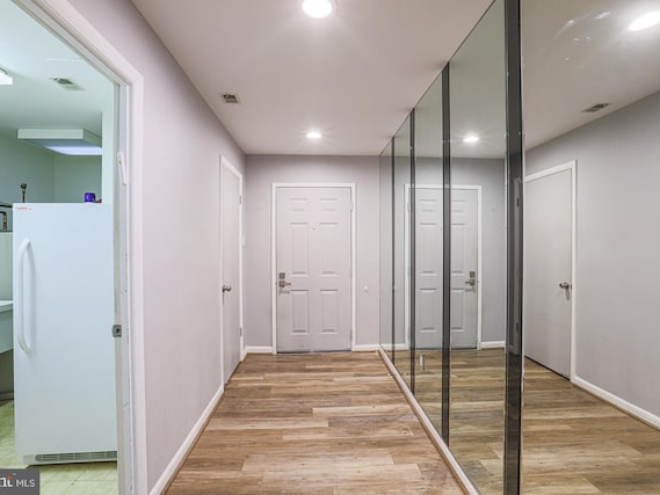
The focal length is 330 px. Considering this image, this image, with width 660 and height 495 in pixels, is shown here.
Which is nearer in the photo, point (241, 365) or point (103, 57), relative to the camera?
point (103, 57)

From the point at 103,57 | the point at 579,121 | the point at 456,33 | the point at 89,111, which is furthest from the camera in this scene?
the point at 89,111

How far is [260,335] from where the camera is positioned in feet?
13.6

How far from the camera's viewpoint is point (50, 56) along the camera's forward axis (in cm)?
182

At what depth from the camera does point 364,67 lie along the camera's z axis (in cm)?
207

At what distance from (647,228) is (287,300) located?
12.0 ft

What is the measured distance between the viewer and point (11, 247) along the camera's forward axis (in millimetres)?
2728

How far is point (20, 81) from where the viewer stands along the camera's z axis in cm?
214

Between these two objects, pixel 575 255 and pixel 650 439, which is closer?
pixel 650 439

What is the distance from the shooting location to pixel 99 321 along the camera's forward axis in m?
1.94

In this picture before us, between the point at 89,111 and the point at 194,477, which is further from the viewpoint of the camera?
the point at 89,111

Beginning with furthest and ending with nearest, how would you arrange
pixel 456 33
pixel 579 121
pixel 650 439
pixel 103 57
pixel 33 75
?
pixel 33 75 > pixel 456 33 > pixel 103 57 > pixel 579 121 > pixel 650 439

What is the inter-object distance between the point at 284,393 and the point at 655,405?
2711 mm

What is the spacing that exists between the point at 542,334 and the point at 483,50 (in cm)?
133

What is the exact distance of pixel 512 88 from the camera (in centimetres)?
136

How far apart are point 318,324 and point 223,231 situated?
1780 millimetres

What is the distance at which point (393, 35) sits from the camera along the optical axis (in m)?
1.74

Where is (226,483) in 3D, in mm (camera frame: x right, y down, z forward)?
(-586, 1342, 1879)

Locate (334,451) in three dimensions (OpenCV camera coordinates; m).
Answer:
(0.03, 1.34, 2.17)

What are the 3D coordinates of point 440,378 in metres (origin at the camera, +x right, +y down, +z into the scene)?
(0.71, 0.85, 2.14)

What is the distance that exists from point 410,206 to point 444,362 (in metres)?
1.35

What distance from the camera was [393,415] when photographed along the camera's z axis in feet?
8.64

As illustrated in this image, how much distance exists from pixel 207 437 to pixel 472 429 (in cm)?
176
